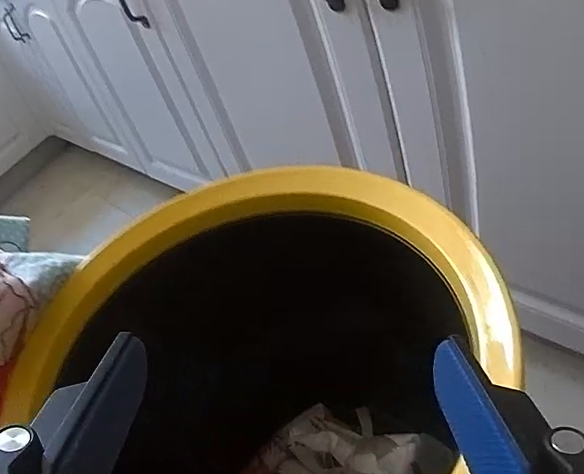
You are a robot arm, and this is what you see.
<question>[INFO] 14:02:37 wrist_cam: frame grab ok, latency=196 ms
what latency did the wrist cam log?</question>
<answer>196 ms</answer>
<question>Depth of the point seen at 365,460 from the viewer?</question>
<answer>Around 31.0 centimeters</answer>
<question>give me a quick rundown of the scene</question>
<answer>The camera looks down into a round container with a yellow rim and a dark interior, with some crumpled pale material at the bottom. Two gripper fingers show at the lower left and right. Behind it are white panelled cabinets with dark handles, a light floor, and some patterned fabric at the left edge.</answer>
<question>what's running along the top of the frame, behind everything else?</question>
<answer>White cabinet doors</answer>
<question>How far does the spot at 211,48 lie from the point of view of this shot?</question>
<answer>Around 62.4 centimeters</answer>
